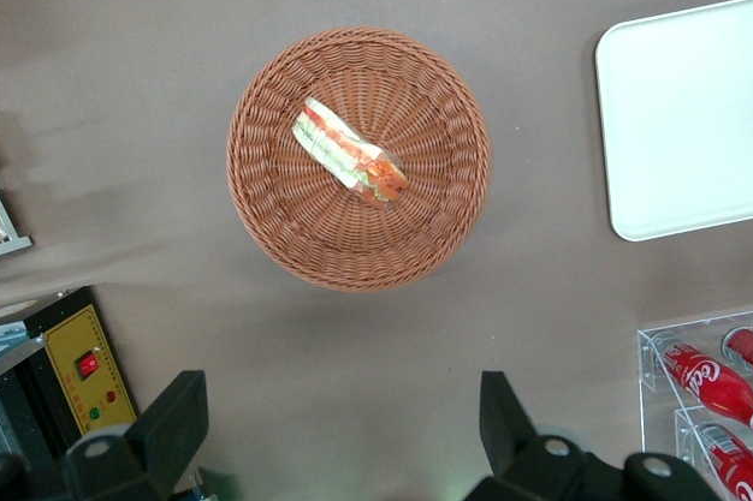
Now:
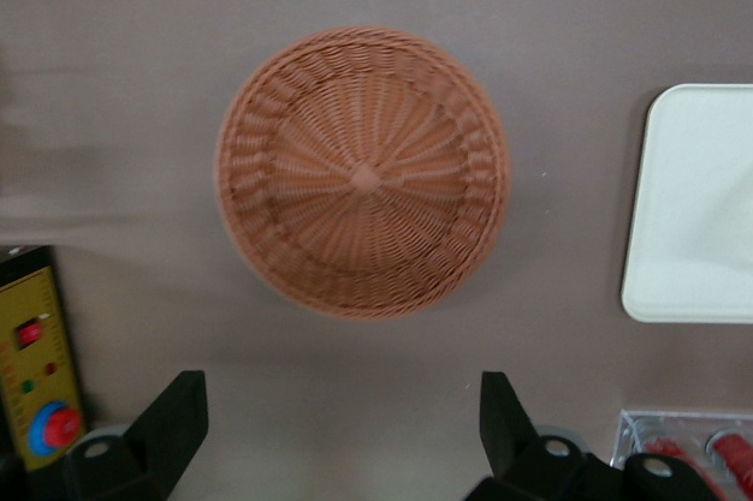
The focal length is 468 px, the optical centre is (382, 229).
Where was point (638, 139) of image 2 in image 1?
[592, 80]
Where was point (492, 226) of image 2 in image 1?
[481, 179]
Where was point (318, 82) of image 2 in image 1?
[302, 87]
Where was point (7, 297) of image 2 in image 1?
[64, 333]
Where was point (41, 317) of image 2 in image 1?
[94, 350]
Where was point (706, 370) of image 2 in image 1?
[704, 276]
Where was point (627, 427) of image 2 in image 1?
[646, 343]
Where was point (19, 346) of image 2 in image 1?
[82, 377]
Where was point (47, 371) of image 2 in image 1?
[108, 399]
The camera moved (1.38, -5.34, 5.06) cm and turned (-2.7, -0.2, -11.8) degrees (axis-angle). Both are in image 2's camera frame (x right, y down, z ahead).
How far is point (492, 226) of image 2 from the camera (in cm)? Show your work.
Match in image 1: (481, 179)
Lens distortion: small
With the camera's turn undone = (481, 179) rotated by (2.7, 0.2, 11.8) degrees = (494, 178)
Parallax in y = 178 - 226 = -48 px
Pixels from centre = 178 - 229 = -51 px
Depth = (focal length * move down - pixels from centre * move ahead) / parallax = (468 * (-5.34) - (-51) * 5.06) / (-48) = (-2499.12 - (-258.06)) / (-48) = -2241.06 / (-48) = 46.7 cm
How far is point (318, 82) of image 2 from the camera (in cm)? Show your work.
Match in image 1: (302, 87)
Lens distortion: small
With the camera's turn undone = (302, 87) rotated by (2.7, 0.2, 11.8) degrees = (336, 49)
Parallax in y = 49 - 82 = -33 px
Pixels from centre = 49 - 229 = -180 px
Depth = (focal length * move down - pixels from centre * move ahead) / parallax = (468 * (-5.34) - (-180) * 5.06) / (-33) = (-2499.12 - (-910.8)) / (-33) = -1588.32 / (-33) = 48.1 cm
